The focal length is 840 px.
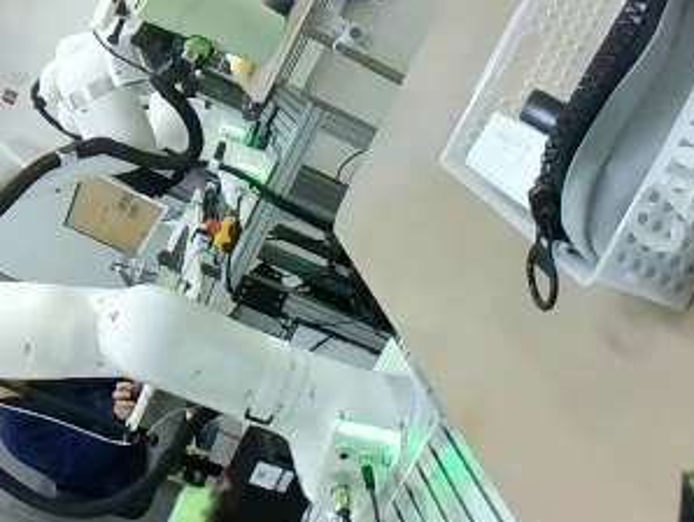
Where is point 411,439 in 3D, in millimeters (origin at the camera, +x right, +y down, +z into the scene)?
(74, 211, 980)

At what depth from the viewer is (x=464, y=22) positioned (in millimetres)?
998

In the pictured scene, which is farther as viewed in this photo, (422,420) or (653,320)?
(422,420)

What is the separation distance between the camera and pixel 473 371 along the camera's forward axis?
0.66 meters

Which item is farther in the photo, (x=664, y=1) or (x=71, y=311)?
(x=71, y=311)

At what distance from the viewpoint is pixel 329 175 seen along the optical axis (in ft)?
8.35

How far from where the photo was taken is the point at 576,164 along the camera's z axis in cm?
44.8

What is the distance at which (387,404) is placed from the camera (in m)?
1.01

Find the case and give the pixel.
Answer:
(685, 68)

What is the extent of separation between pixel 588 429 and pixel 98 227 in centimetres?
288.4

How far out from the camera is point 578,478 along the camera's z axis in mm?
488

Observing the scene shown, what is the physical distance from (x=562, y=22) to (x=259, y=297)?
1.92 metres

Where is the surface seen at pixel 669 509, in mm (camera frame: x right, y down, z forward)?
(168, 132, 408)

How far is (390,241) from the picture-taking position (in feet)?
3.08

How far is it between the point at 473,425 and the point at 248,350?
397 millimetres

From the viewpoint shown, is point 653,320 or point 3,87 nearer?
point 653,320

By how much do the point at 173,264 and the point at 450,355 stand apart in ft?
8.00

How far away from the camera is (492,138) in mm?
626
